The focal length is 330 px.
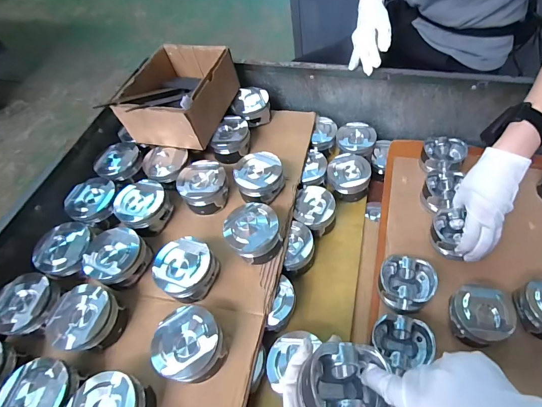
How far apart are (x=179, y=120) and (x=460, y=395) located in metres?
0.518

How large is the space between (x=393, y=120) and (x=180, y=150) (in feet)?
1.511

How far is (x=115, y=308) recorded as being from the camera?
1.622ft

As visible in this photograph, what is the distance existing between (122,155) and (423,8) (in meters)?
0.716

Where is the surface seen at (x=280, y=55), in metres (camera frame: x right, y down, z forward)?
(0.065, -0.890, 1.934)

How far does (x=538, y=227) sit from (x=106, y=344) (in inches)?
29.17

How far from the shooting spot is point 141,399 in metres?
0.420

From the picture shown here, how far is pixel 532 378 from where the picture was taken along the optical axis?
0.429 m

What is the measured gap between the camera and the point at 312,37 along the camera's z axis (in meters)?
1.362

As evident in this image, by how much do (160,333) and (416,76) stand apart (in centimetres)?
62.1

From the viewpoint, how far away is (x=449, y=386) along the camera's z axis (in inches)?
9.82

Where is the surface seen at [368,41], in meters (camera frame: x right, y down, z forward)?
(0.200, -0.330, 0.634)

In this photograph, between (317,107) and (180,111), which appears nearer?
(180,111)

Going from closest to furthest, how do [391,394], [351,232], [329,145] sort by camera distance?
[391,394] < [351,232] < [329,145]

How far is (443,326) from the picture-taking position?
0.495 m

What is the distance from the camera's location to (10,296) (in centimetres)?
51.1

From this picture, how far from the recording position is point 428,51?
0.710 metres

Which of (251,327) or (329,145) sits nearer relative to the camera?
(251,327)

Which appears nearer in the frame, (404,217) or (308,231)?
(308,231)

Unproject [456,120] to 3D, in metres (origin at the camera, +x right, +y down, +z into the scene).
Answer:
(0.404, -0.179, 0.663)

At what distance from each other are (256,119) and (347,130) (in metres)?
0.195

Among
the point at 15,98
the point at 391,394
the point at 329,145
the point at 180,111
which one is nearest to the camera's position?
the point at 391,394

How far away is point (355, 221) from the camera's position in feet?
2.021
